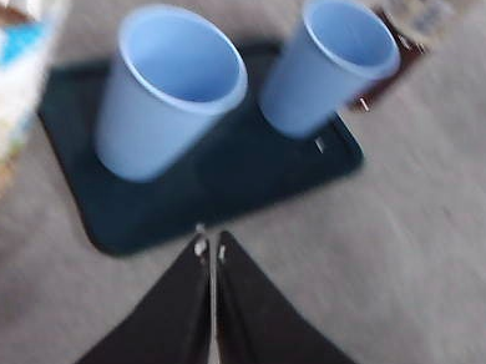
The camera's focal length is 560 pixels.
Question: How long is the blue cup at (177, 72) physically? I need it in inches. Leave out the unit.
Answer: 4.5

